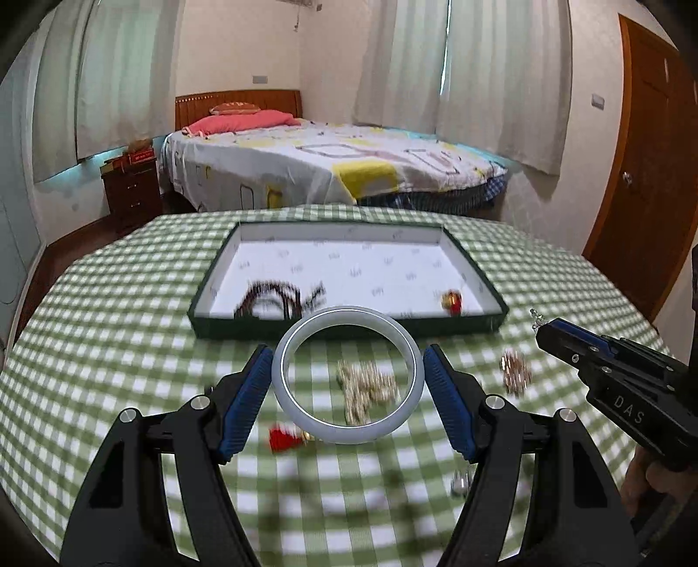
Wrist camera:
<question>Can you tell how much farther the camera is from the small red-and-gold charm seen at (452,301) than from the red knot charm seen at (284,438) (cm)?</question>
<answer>13.5</answer>
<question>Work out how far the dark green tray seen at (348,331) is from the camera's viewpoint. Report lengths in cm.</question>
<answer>24.4</answer>
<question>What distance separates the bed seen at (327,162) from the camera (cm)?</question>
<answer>61.2</answer>
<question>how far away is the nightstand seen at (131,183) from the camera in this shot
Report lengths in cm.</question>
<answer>136.7</answer>
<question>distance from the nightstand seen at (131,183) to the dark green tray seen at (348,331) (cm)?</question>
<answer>207.6</answer>
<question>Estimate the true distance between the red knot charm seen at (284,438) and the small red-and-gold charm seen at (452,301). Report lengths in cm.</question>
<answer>23.1</answer>
